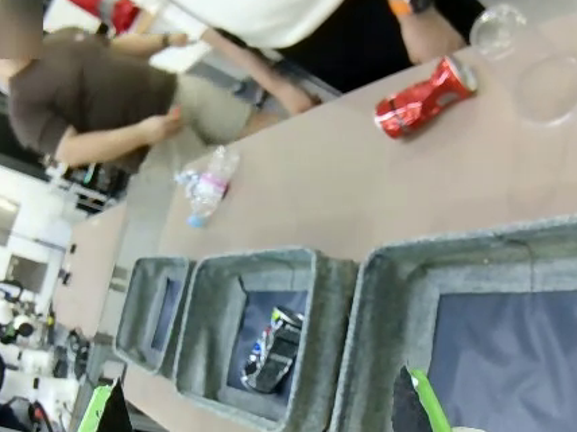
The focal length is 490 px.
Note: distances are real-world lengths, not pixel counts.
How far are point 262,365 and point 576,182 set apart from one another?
423 mm

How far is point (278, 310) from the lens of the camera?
0.617 metres

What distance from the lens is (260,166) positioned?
0.902 m

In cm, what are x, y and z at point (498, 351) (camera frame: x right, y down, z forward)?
(19.1, 11.7, 40.5)

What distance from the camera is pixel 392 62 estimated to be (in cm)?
84.6

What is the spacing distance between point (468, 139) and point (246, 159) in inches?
20.37

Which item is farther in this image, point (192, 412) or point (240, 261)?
point (192, 412)

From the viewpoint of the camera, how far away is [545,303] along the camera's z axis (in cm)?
38.5

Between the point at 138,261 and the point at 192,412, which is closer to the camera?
the point at 192,412

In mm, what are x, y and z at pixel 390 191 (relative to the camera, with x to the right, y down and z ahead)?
(127, -31, 606)

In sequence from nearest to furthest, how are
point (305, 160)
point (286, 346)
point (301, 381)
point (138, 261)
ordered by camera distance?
point (301, 381), point (286, 346), point (305, 160), point (138, 261)

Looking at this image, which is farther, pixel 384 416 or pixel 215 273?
pixel 215 273

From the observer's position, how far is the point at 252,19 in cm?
76.0

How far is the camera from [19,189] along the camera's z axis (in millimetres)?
5562

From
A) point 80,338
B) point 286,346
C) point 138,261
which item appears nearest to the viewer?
point 286,346

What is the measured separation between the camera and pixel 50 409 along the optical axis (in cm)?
173.2

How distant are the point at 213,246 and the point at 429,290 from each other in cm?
53.9

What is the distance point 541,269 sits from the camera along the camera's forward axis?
0.395 m

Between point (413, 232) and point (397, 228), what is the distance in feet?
0.091

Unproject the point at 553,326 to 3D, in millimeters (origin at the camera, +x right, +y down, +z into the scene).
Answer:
(227, 88, 371)

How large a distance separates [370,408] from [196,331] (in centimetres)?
36.7

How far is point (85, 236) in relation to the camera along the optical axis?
2.399 m

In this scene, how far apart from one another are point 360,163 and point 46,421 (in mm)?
1782
